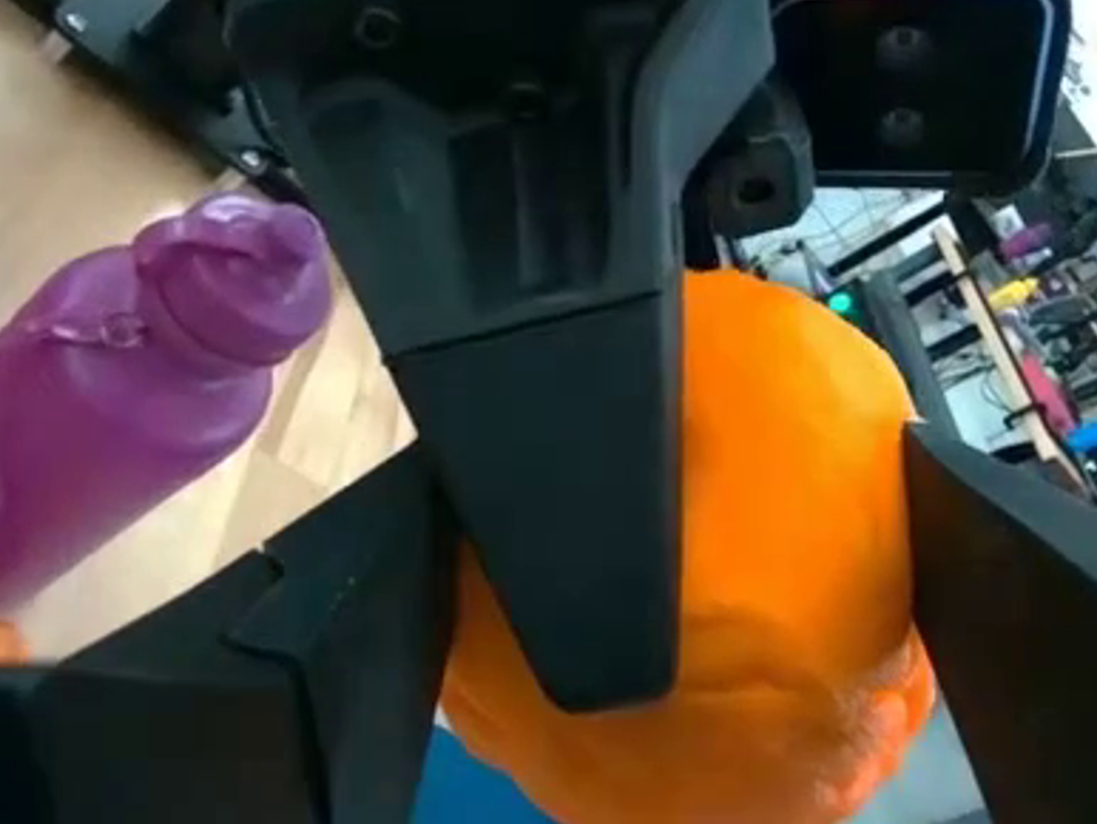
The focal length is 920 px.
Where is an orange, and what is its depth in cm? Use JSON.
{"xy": [768, 743], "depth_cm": 9.0}
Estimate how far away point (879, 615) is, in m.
0.093
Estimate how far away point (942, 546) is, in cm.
9.0
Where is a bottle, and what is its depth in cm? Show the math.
Pixel: (106, 399)
Endpoints: (31, 299), (163, 498)
Size in pixels = √((163 − 31)² + (498 − 299)²) = 239 px
Real size ≈ 6.7 cm
Distance from the camera = focal length × real size / size in pixels = 920 × 6.7 / 239 = 25.8 cm
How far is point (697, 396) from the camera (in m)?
0.098
